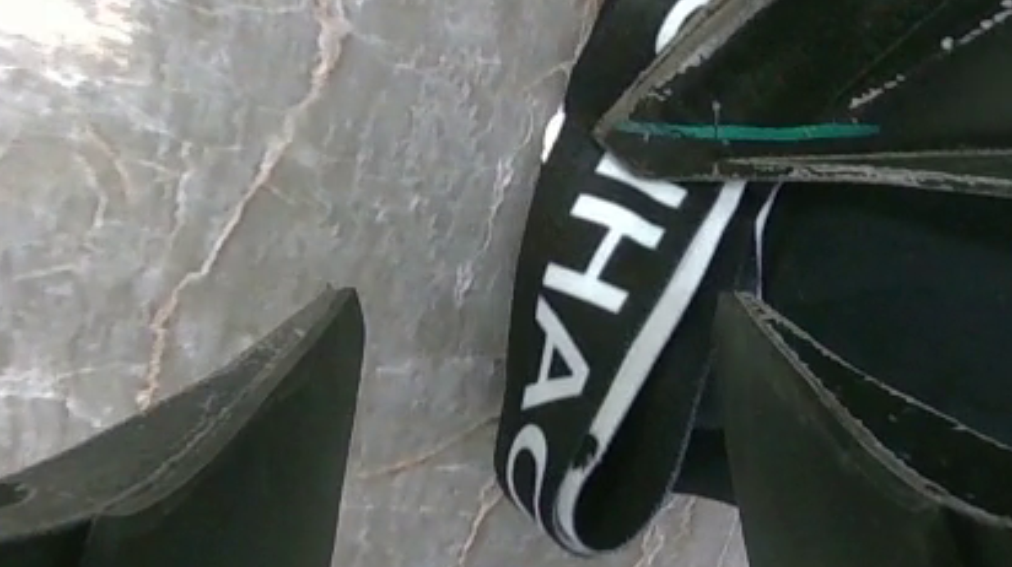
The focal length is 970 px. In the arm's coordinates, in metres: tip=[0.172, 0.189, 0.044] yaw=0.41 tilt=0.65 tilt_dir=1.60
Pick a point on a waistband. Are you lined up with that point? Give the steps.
Waistband: at (615, 305)
Spot straight below the gripper: (484, 246)
Gap right in the image ≈ 0.018 m
Gap up in the image ≈ -0.004 m
Image right, in the arm's axes = (cos(yaw), sin(yaw)) = (cos(0.41), sin(0.41)) = (0.917, 0.399)
Image up, in the arm's axes = (-sin(yaw), cos(yaw)) = (-0.399, 0.917)
Move = gap right · image right + gap up · image up = 0.018 · (0.917, 0.399) + (-0.004) · (-0.399, 0.917) = (0.018, 0.004) m
Target = tip + move = (0.172, 0.189) + (0.018, 0.004) = (0.190, 0.193) m
Distance to move = √(0.018² + 0.004²) = 0.018 m
Lined up (within 0.02 m)? 0.018 < 0.02, so yes
